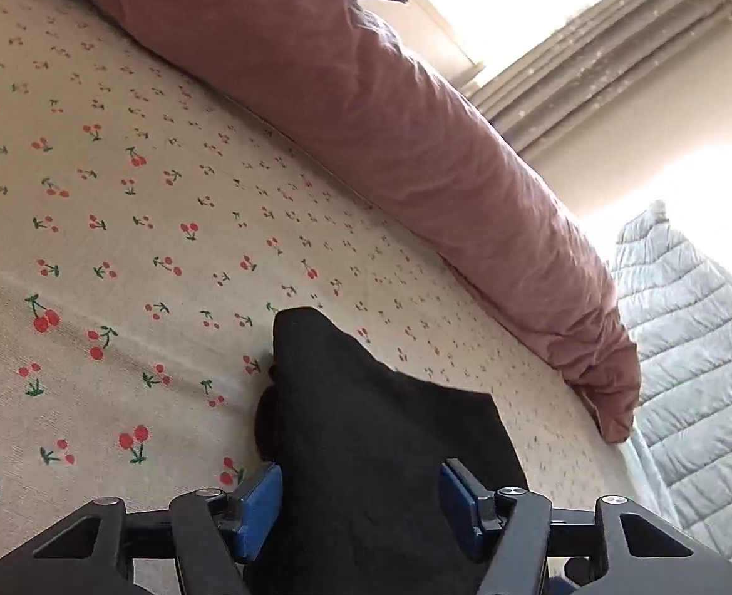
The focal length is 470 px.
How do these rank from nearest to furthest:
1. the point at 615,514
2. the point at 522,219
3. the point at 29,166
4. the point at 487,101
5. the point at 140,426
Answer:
the point at 615,514 → the point at 140,426 → the point at 29,166 → the point at 522,219 → the point at 487,101

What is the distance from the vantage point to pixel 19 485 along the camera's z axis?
0.11m

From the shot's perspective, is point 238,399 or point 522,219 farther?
point 522,219

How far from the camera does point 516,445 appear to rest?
48.3 cm

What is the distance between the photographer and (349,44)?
44.3 centimetres

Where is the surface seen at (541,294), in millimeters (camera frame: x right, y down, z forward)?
(299, -10, 757)

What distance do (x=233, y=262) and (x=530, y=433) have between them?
0.43 meters

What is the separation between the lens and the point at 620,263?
5.241 ft

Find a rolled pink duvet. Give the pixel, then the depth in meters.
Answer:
[394, 113], 0.495 meters

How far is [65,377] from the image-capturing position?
157mm

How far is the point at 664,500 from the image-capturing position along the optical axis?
3.196ft

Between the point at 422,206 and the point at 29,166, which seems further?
the point at 422,206

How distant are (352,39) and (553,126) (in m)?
2.30

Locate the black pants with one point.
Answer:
(357, 426)

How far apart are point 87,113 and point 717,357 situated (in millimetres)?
1581

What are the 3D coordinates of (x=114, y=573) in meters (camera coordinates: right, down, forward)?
(-0.042, 0.043, 0.058)

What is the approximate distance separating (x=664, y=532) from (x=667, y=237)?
73.51 inches

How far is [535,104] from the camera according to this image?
2.24 m

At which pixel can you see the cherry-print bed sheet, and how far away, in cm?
[50,207], 19.8 cm

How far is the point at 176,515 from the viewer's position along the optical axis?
8.2cm
